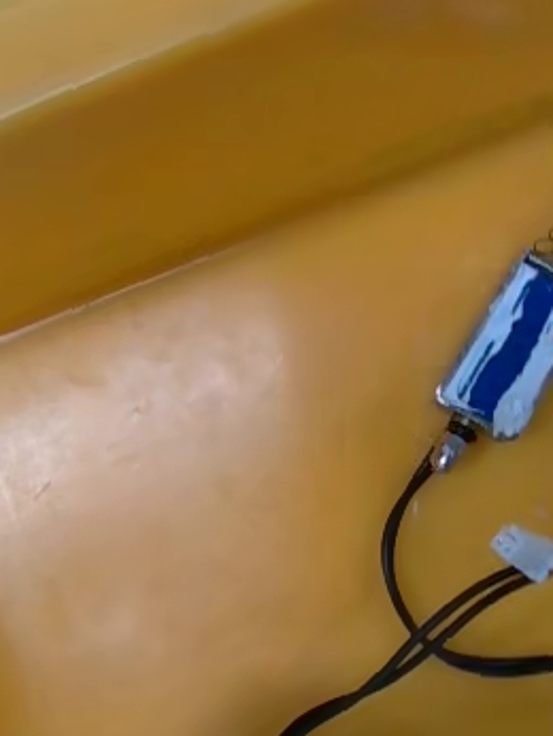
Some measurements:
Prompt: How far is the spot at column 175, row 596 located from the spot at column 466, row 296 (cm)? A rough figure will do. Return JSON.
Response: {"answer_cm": 8}

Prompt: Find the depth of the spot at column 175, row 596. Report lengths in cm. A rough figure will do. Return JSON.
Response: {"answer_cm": 16}

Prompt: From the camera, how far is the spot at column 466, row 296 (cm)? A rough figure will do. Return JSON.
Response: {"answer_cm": 16}

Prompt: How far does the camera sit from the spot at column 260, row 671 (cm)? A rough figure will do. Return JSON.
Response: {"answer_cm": 16}

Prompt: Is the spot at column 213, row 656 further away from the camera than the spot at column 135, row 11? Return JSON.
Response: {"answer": true}

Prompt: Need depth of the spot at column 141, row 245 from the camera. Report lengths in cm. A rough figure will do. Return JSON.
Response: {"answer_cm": 15}

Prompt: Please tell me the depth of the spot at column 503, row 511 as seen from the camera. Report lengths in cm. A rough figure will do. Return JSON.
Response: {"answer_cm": 15}

